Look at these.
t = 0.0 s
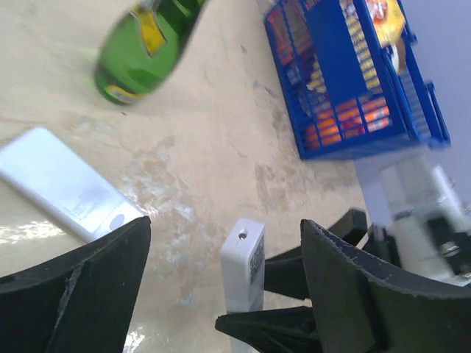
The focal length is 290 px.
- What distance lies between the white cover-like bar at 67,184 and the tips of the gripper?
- 7.1 inches
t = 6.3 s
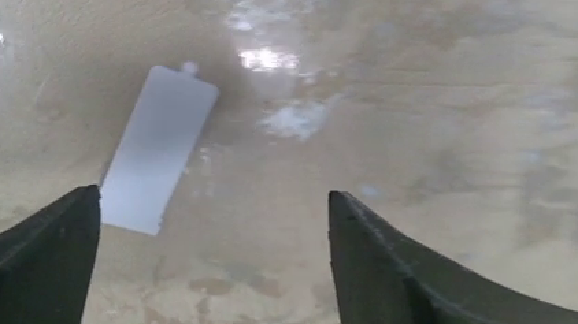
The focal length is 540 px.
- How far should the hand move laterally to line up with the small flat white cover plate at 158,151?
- 0.8 inches to the left
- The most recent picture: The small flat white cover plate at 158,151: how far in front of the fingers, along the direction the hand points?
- 1.3 inches
